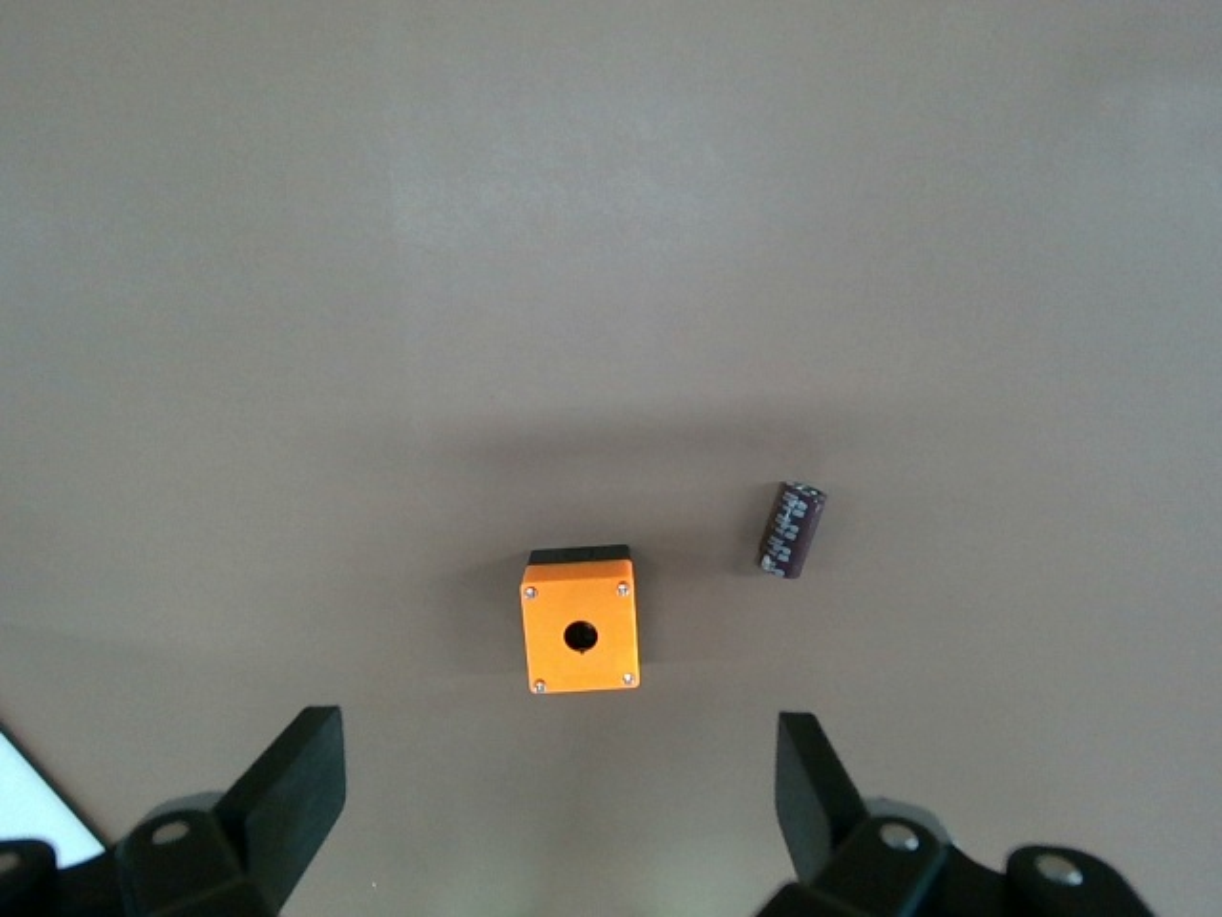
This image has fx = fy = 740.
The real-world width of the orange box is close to 0.071 meters.
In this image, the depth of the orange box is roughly 0.468 meters.
